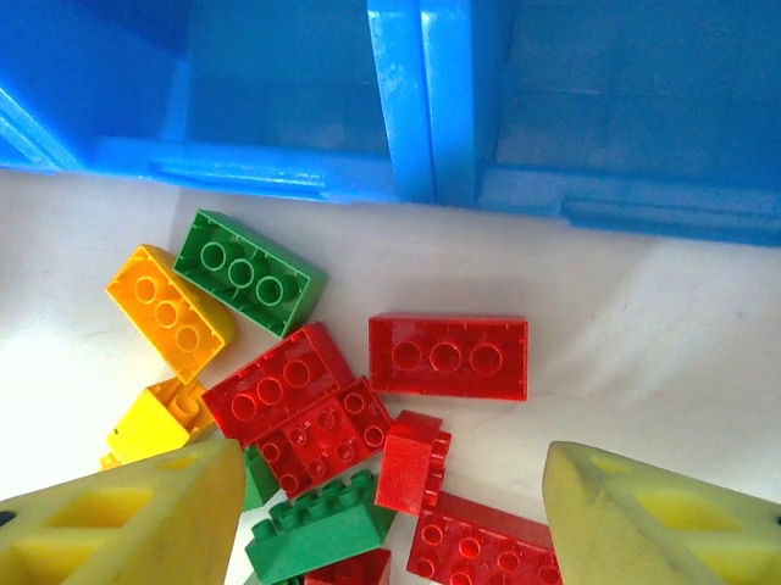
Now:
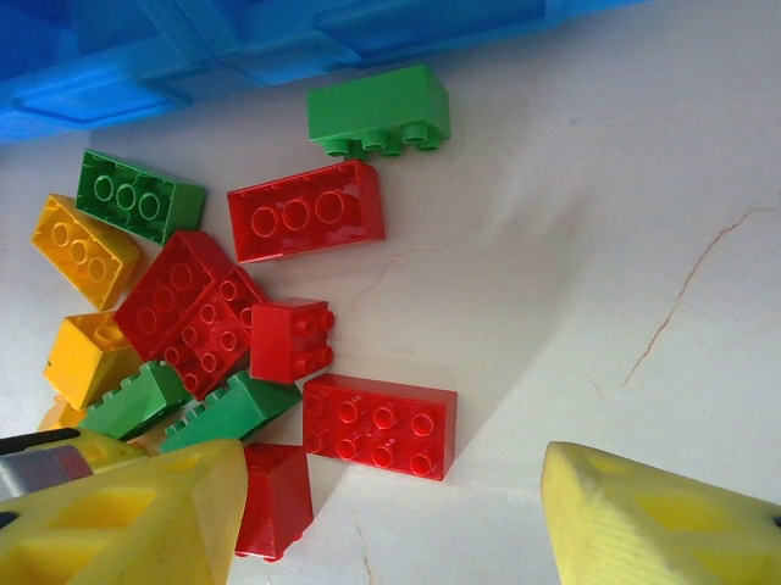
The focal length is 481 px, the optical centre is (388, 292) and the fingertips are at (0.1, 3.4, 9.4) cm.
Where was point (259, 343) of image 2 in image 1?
[393, 471]
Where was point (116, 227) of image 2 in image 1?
[221, 301]
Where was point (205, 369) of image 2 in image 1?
[309, 474]
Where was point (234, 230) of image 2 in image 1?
[372, 356]
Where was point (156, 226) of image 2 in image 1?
[275, 313]
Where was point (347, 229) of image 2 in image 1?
[500, 383]
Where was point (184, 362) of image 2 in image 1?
[283, 460]
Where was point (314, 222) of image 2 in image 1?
[465, 369]
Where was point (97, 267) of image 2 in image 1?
[188, 337]
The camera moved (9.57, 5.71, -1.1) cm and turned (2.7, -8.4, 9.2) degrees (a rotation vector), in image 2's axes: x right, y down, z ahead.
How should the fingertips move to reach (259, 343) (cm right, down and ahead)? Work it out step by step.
In image 1: (393, 471)
Lens distortion: small
With the camera's turn undone = (393, 471) rotated by (-2.7, 8.4, -9.2) degrees = (496, 492)
Disparity in x = 496 - 259 = 237 px
Pixels from centre = 496 - 388 = 108 px
Depth = (focal length * move right - pixels from centre * move ahead) / disparity = (481 * 9.57 - 108 * (-1.1)) / 237 = (4603.17 - (-118.8)) / 237 = 4721.97 / 237 = 19.9 cm
Right of the camera = (x - centre x) * depth / focal length = (259 - 388) * 19.9 / 481 = -5.3 cm
Down from the camera = (y - centre y) * depth / focal length = (343 - 292) * 19.9 / 481 = 2.1 cm
Offset = (right, down, depth) - fingertips = (-5.3, 2.1, 19.9) - (0.1, 3.4, 9.4) = (-5.4, -1.3, 10.5) cm
Is that point where the fingertips would close? no
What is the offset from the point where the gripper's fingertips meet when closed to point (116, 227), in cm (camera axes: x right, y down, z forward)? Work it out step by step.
In image 1: (221, 301)
Lens distortion: small
With the camera's turn undone = (221, 301) rotated by (-2.7, 8.4, -9.2) degrees = (301, 343)
Disparity in x = 301 - 116 = 185 px
Pixels from centre = 301 - 388 = -87 px
Depth = (focal length * move right - pixels from centre * move ahead) / disparity = (481 * 9.57 - (-87) * (-1.1)) / 185 = (4603.17 - 95.7) / 185 = 4507.47 / 185 = 24.4 cm
Right of the camera: about -14.0 cm
Down from the camera: about -3.3 cm
Offset = (right, down, depth) - fingertips = (-14.0, -3.3, 24.4) - (0.1, 3.4, 9.4) = (-14.1, -6.7, 15.0) cm
Is that point where the fingertips would close? no
